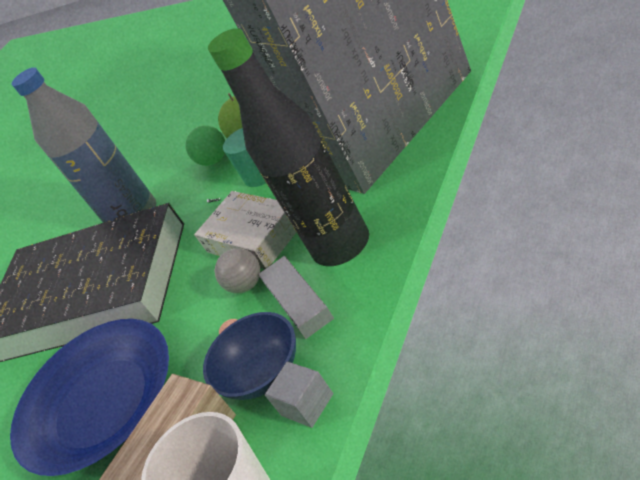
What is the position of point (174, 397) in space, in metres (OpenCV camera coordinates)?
(-0.116, 0.125, 0.629)

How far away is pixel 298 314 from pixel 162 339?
0.14m

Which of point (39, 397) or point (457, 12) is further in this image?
point (457, 12)

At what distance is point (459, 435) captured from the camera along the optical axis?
1.28m

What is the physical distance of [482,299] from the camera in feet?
4.76

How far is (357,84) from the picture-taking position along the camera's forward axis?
0.74 meters

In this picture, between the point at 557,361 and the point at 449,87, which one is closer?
the point at 449,87

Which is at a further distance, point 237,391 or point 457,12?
point 457,12

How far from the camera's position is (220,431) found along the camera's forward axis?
21.32 inches

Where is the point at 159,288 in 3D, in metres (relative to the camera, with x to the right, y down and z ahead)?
(-0.162, 0.049, 0.796)

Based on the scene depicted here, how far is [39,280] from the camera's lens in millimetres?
852

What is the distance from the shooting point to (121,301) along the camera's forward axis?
76.6 cm

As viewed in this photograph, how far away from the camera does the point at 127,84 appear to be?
3.935 feet

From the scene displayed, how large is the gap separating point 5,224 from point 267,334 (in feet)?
1.73

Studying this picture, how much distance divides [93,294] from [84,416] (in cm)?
12.9

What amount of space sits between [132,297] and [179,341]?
66mm

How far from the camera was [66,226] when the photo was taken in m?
0.98
